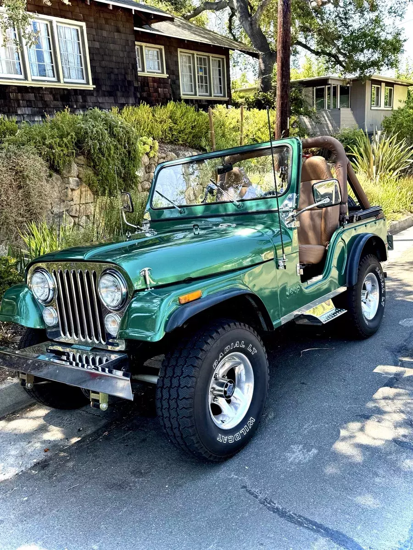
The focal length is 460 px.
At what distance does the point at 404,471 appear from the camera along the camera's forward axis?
104 inches

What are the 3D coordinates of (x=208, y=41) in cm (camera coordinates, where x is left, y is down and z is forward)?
(-6, -849, 1666)

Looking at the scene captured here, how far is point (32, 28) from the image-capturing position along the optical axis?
11.3m

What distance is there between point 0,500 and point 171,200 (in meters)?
2.68

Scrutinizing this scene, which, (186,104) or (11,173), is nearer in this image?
(11,173)

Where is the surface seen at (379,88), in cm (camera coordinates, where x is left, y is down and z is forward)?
(-1110, -1202, 2955)

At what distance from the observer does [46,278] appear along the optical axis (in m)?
2.94

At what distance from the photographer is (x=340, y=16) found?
2128cm

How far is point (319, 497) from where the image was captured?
249 centimetres

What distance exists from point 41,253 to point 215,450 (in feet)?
11.5

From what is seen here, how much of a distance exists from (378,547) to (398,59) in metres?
23.6

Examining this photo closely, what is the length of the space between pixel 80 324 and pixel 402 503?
6.72 ft

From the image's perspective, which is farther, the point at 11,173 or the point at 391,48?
the point at 391,48

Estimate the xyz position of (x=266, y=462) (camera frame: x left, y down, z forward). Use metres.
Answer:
(-0.37, 1.15, 2.83)

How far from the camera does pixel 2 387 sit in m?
3.75

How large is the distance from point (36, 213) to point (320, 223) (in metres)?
4.81

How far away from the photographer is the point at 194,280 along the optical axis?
2.77m

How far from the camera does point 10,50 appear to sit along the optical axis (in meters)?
10.9

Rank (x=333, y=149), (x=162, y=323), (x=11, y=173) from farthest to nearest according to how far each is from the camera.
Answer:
(x=11, y=173), (x=333, y=149), (x=162, y=323)

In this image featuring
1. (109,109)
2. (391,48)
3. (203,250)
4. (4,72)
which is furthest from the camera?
(391,48)

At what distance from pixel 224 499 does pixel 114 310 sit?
122 cm

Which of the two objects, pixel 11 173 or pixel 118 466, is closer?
pixel 118 466

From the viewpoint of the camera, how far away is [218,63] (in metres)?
18.5
